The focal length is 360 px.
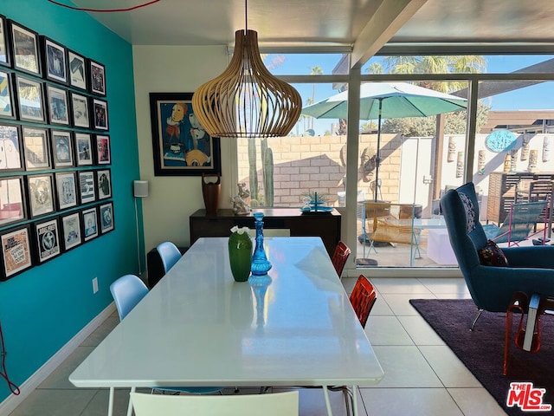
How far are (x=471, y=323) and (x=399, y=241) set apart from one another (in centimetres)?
140

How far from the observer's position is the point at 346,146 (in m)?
4.11

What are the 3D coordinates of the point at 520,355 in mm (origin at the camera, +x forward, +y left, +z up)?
(2570, -1722, -1043)

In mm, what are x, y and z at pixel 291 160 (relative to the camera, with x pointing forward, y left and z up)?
(4156, -163, 539)

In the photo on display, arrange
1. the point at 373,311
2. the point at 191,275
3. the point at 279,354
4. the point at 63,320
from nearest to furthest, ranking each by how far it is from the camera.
the point at 279,354 < the point at 191,275 < the point at 63,320 < the point at 373,311

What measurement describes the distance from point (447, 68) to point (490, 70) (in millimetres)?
460

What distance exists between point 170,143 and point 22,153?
1.86m

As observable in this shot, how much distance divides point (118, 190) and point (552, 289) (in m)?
3.62

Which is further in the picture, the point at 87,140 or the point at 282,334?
the point at 87,140

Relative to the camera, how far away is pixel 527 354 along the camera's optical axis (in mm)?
2578

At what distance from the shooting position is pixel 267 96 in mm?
1831

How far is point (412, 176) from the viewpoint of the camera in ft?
13.7

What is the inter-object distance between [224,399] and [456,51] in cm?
424

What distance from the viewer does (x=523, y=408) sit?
2.05m

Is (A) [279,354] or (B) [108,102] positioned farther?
(B) [108,102]

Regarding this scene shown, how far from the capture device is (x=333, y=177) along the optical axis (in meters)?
4.18

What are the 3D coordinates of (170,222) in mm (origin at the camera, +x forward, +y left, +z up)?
(4094, 1194, -161)

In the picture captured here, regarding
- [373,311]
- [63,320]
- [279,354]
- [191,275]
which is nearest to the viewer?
[279,354]

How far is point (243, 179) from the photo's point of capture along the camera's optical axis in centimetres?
414

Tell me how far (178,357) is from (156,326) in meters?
0.28

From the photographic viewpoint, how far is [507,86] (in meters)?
4.03

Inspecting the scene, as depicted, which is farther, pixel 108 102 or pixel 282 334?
pixel 108 102

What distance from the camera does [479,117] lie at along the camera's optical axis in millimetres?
4078
